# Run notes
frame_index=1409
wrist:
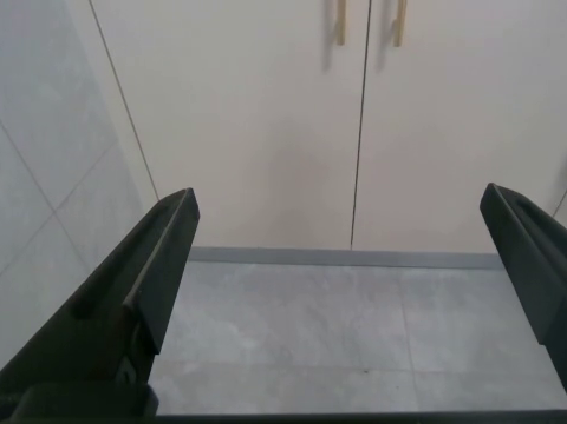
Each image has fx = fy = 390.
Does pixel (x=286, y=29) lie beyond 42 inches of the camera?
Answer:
No
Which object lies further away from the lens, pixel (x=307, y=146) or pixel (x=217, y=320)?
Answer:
Pixel (x=217, y=320)
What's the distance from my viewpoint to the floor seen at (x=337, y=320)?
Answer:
About 34.8 inches
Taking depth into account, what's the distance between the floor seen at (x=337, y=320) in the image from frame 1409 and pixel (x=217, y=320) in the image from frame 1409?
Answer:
About 11.0 inches
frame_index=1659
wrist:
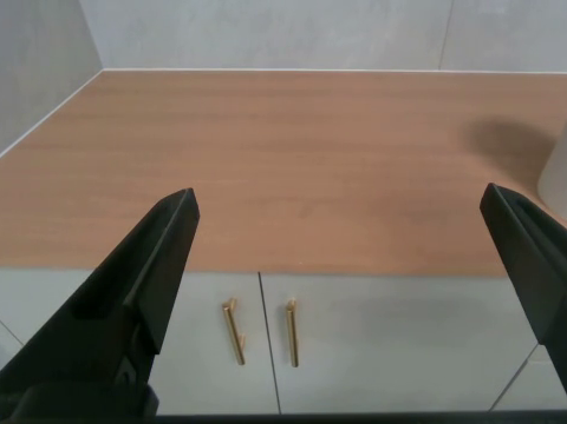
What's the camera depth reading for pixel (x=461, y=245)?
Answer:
About 17.3 inches
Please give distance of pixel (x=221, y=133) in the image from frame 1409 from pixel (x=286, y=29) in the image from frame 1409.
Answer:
About 8.7 inches
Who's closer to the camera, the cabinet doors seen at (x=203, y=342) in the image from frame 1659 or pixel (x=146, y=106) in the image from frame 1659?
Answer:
The cabinet doors seen at (x=203, y=342) in the image from frame 1659
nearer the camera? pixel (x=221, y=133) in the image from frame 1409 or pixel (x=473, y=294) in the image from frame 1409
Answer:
Pixel (x=221, y=133) in the image from frame 1409
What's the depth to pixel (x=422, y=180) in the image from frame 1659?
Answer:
About 21.4 inches
